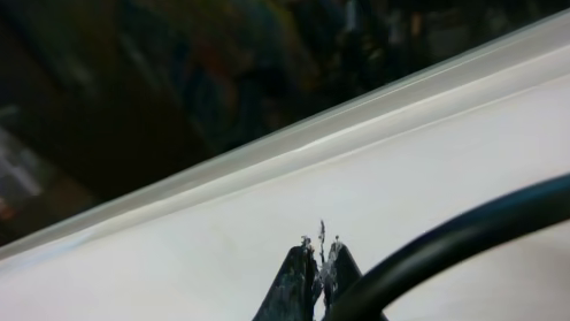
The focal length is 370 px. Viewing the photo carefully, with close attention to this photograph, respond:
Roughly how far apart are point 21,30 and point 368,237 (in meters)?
1.156

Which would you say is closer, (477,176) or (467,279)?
(477,176)

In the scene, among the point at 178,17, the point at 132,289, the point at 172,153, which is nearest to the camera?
the point at 132,289

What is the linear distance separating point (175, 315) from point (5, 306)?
374mm

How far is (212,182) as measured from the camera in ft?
1.348

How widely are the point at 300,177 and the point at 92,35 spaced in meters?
1.138

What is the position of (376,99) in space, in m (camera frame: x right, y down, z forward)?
(0.083, -0.055, 0.328)

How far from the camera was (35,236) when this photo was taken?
0.628m

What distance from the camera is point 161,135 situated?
132.7cm

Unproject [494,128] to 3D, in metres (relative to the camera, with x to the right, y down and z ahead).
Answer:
(0.156, -0.024, 0.265)

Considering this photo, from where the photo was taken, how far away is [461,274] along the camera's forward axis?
341 millimetres

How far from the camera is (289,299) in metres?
0.072

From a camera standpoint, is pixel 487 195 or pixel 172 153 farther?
pixel 172 153

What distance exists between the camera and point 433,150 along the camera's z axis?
29.0cm

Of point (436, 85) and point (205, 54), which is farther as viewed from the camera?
point (205, 54)

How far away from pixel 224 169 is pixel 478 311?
293 mm

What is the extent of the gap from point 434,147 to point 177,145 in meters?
1.186

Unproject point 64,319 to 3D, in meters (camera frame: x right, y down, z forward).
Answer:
(-0.360, 0.260, 0.649)

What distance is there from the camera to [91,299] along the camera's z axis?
0.588 meters

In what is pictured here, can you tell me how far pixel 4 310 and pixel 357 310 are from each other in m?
0.852

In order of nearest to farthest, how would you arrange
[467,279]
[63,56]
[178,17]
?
1. [467,279]
2. [63,56]
3. [178,17]

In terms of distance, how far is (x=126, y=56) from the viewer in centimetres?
127.8

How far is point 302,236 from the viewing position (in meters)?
0.380
